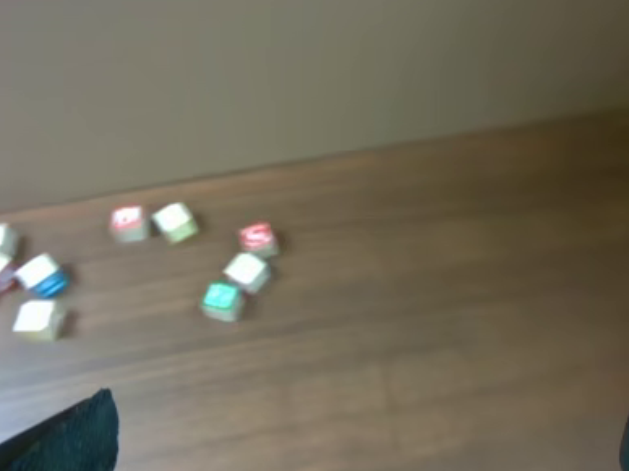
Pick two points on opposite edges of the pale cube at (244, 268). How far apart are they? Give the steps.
True size ≈ 4.5 cm
Edges: (232, 259), (264, 283)
Size in the image = √((264 − 232)² + (283 − 259)²) = 40 px
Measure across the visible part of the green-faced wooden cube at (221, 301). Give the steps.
True size ≈ 4.1 cm
Edges: (205, 296), (242, 308)
Size in the image = √((242 − 205)² + (308 − 296)²) = 39 px
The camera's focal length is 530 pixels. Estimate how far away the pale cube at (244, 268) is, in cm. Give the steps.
Distance from the camera = focal length × true size ÷ size in the image = 530 × 4.5 ÷ 40 = 59.6 cm
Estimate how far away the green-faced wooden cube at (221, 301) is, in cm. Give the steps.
Distance from the camera = focal length × true size ÷ size in the image = 530 × 4.1 ÷ 39 = 55.7 cm
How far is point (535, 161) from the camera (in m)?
0.714
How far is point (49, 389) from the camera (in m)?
0.532
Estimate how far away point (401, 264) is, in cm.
62.1
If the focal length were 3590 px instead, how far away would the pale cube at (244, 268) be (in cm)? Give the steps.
Distance from the camera = focal length × true size ÷ size in the image = 3590 × 4.5 ÷ 40 = 403.9 cm
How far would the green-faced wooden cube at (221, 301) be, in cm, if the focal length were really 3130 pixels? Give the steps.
Distance from the camera = focal length × true size ÷ size in the image = 3130 × 4.1 ÷ 39 = 329.1 cm
